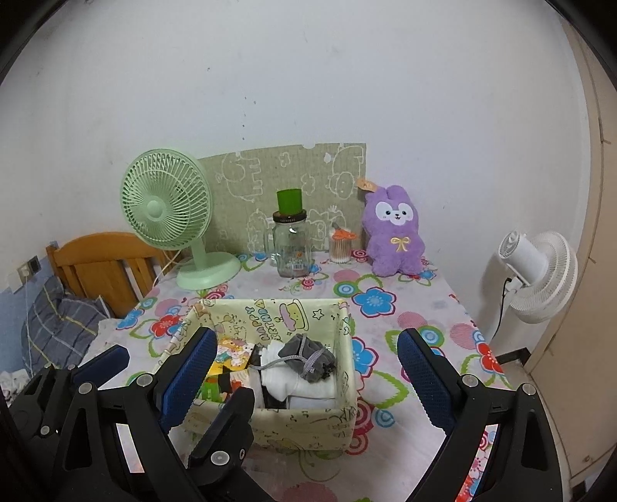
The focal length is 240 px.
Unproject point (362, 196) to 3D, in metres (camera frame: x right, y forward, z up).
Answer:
(0.143, 0.579, 0.173)

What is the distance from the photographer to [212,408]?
0.513ft

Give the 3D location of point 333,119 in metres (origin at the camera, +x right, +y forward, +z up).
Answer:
(0.065, 0.495, 0.348)

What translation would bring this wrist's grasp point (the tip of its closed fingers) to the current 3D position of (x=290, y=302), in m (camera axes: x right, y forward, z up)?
(-0.021, 0.157, -0.010)

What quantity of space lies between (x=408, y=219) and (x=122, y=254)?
2.946ft

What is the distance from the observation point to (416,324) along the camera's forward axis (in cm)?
36.0

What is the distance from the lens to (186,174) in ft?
1.204

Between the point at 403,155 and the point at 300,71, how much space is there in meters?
0.334

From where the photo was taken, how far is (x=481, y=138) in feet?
1.519

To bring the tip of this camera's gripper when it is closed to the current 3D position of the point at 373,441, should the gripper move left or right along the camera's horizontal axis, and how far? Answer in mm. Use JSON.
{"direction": "right", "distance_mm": 71}

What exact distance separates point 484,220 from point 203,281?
0.805 meters

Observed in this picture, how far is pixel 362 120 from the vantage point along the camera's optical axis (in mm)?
490

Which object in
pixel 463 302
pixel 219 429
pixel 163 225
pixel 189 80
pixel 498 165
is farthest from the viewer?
pixel 463 302

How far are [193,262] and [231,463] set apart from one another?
597 millimetres

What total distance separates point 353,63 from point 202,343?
2.091 ft

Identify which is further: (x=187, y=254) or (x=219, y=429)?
(x=187, y=254)

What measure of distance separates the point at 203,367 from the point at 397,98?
640mm

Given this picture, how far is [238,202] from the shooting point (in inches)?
23.74

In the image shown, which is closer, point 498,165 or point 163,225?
point 163,225

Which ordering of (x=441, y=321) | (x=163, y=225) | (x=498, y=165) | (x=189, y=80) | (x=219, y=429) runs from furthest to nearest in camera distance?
(x=498, y=165) > (x=189, y=80) > (x=163, y=225) > (x=441, y=321) > (x=219, y=429)

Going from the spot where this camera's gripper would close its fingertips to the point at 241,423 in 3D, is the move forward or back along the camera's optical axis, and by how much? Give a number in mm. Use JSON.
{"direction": "back", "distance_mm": 45}

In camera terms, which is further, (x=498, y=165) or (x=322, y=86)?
(x=498, y=165)

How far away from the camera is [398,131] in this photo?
49.3 cm

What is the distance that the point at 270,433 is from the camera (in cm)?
17.3

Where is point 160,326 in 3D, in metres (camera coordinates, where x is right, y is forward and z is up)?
(-0.285, 0.389, -0.121)

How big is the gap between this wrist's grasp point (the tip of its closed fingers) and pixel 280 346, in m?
0.166

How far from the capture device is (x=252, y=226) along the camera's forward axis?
633 mm
